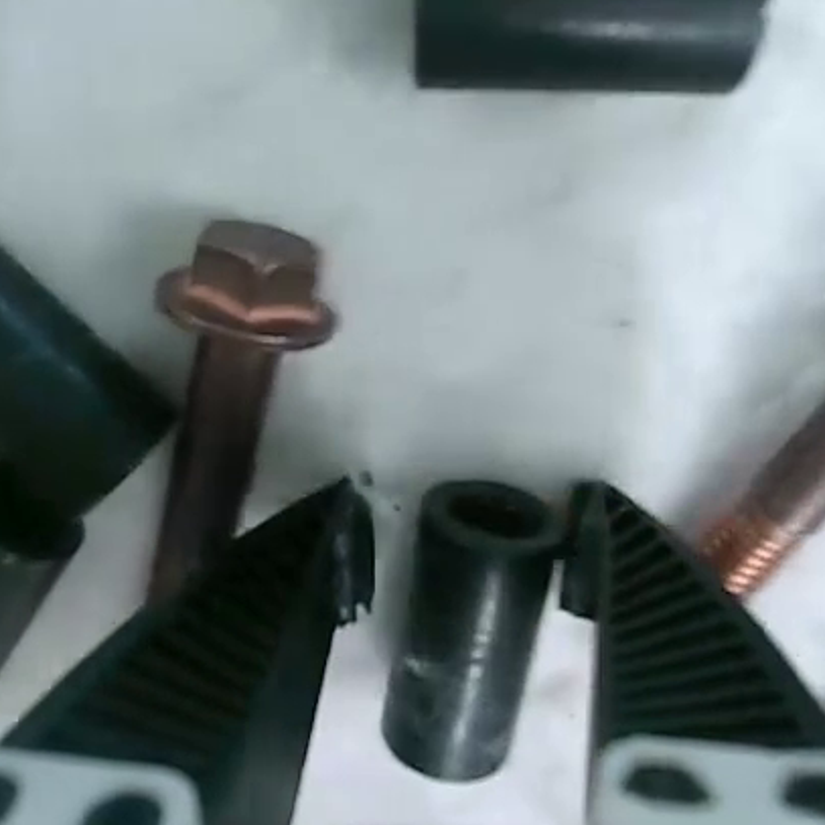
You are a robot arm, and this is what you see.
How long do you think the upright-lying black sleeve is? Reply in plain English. I'd say 4.2 centimeters.
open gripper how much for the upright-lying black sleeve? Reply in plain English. I'd estimate 1.8 centimeters.
